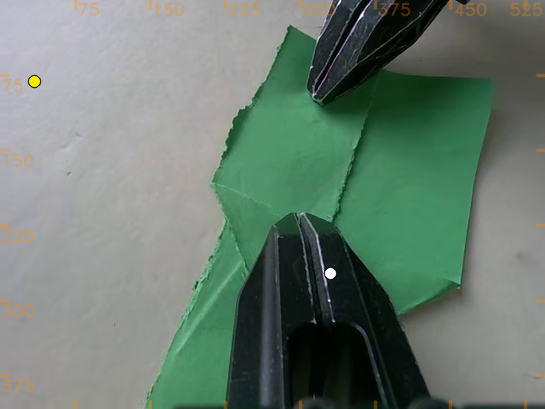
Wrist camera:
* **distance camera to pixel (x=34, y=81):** 13.1 centimetres
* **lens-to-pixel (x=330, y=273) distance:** 6.6 centimetres
